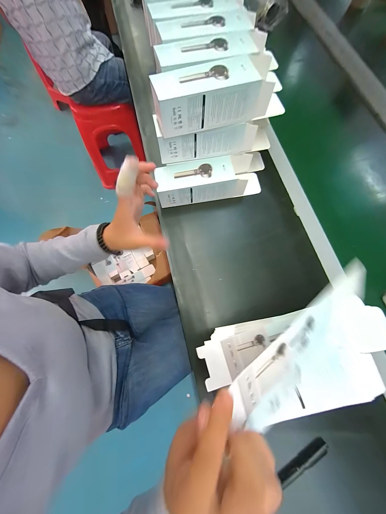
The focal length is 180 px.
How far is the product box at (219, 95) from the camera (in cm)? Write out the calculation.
Edge pixels: (154, 107), (274, 82)
True size ≈ 20.3 cm
Size in the image = √((274 - 154)² + (107 - 82)²) = 123 px
Depth = focal length · true size / size in the image = 180 · 20.3 / 123 = 29.7 cm
